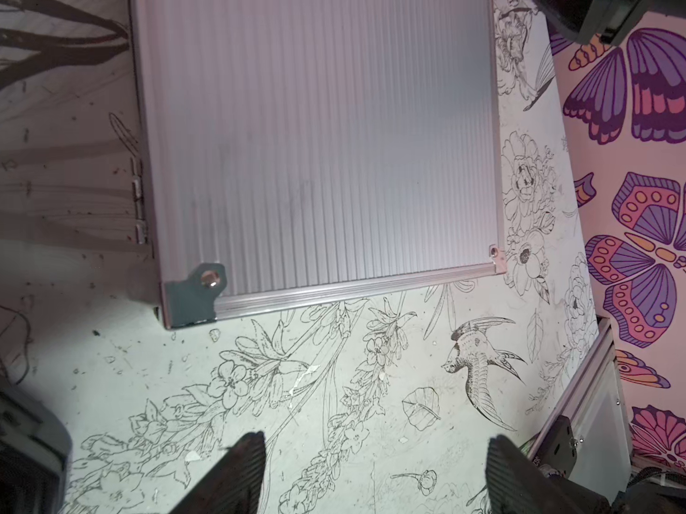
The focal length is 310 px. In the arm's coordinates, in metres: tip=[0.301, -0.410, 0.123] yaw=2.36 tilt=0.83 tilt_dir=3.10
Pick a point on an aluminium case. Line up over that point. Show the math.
Aluminium case: pixel (318, 145)
Going straight down, the gripper lands at: (260, 376)
Gap right in the picture: about 0.001 m
Gap up in the picture: about 0.104 m
Picture right, in the arm's axes = (cos(yaw), sin(yaw)) = (cos(2.36), sin(2.36)) = (-0.710, 0.704)
Picture up, in the arm's axes = (-sin(yaw), cos(yaw)) = (-0.704, -0.710)
Move = gap right * picture right + gap up * picture up = 0.001 * (-0.710, 0.704) + 0.104 * (-0.704, -0.710) = (-0.074, -0.073) m
Target = tip + move = (0.301, -0.410) + (-0.074, -0.073) = (0.227, -0.483) m
Length of the move = sqrt((-0.074)^2 + (-0.073)^2) = 0.104 m
Lined up already (within 0.02 m)? 0.104 >= 0.02, so no
